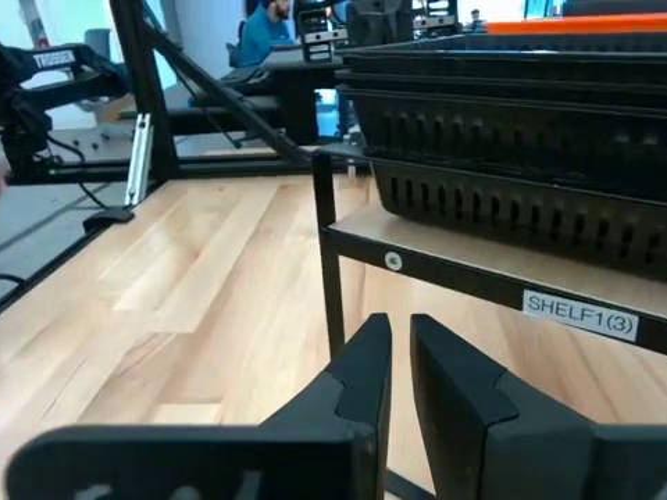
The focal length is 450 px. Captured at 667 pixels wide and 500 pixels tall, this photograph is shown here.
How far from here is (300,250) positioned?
49.9 cm

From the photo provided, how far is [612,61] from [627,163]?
2.9 cm

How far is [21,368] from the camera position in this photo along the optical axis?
35.9cm

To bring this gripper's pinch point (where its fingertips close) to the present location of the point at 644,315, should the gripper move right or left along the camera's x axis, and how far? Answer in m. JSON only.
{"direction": "right", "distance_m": 0.073}

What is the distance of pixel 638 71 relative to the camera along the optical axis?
0.110 m

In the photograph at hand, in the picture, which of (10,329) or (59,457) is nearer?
(59,457)

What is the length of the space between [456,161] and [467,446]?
110 mm

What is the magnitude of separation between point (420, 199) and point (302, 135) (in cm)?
89.7

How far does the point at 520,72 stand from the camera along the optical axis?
0.129m

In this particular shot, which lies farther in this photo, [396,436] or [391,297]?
[391,297]

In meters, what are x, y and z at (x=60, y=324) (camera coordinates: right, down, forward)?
(-0.238, 0.065, 0.409)

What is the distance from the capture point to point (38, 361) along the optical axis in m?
0.366

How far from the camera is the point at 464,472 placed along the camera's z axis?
0.236 ft

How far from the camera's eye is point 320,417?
0.060m

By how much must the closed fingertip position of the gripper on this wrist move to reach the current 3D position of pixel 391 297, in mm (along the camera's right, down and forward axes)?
(35, 24, 297)

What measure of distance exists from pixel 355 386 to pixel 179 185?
0.725 m

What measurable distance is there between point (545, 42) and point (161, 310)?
0.362 metres

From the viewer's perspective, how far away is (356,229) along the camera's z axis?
0.609ft

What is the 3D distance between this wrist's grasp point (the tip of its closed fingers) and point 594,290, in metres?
0.070

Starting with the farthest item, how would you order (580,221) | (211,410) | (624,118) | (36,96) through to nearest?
(36,96), (211,410), (580,221), (624,118)

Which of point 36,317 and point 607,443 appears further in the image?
point 36,317

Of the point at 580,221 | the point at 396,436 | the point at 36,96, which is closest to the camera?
the point at 580,221

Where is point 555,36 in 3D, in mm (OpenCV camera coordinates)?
(109, -104, 213)

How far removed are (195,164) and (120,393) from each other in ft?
1.773

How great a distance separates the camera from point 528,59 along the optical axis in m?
0.126

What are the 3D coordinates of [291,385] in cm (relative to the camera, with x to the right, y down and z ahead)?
(-2.9, 9.5, 31.9)

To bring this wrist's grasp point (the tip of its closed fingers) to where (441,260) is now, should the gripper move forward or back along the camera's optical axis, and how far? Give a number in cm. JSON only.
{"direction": "forward", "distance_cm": 5.4}
